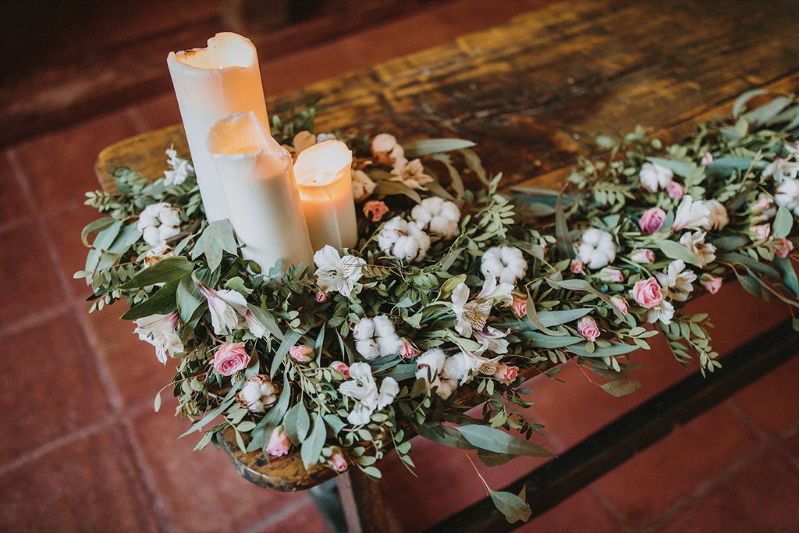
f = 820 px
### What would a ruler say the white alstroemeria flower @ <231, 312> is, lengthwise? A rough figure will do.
0.07 meters.

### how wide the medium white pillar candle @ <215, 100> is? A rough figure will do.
0.07 meters.

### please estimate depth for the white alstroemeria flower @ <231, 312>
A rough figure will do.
0.69 meters.

